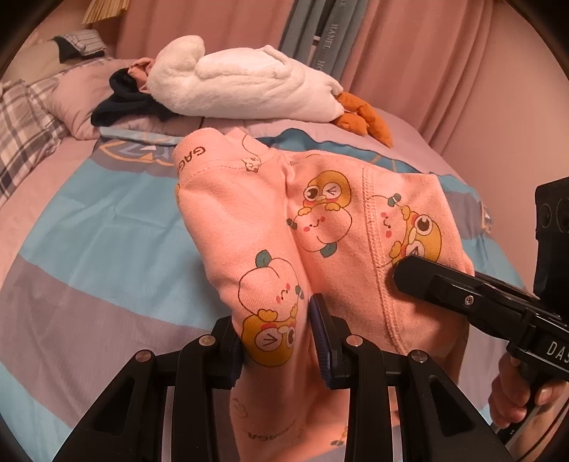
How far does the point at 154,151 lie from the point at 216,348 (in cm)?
47.6

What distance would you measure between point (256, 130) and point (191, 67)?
0.218 metres

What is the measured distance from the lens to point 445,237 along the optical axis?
0.291 feet

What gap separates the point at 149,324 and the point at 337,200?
20.4cm

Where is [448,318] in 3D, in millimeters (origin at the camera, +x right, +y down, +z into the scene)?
(89, 40, 89)

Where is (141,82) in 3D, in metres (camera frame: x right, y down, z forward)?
(-0.336, -0.380, 0.326)

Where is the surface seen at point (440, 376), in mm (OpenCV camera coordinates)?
(53, 44, 49)

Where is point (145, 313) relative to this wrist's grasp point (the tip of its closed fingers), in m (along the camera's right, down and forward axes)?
(-0.142, 0.037, 0.055)

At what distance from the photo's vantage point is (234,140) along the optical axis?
10.8 centimetres

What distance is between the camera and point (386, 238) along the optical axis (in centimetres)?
10.0

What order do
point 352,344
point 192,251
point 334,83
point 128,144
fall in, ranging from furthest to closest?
point 334,83
point 128,144
point 192,251
point 352,344

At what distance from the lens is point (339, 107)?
1.821 feet

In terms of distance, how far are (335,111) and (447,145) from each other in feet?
3.986

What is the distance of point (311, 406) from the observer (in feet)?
0.289

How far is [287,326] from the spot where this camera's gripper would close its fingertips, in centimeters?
4.6

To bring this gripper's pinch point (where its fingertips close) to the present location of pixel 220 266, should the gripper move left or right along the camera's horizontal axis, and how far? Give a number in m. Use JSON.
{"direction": "left", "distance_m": 0.025}

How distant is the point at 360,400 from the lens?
4.7cm

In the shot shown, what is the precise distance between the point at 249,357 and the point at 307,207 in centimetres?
8.2

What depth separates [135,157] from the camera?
36.0 centimetres

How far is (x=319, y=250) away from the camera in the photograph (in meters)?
0.113

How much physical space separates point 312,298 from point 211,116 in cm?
46.8

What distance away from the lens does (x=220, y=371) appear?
0.212ft

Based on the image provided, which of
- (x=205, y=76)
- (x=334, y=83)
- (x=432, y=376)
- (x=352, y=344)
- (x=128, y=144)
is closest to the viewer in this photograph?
(x=432, y=376)

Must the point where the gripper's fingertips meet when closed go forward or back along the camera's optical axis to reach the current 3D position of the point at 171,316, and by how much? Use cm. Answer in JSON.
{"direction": "forward", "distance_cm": 6.2}

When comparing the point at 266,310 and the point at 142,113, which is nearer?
the point at 266,310

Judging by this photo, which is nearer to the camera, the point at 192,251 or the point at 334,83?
the point at 192,251

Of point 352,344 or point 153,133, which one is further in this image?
point 153,133
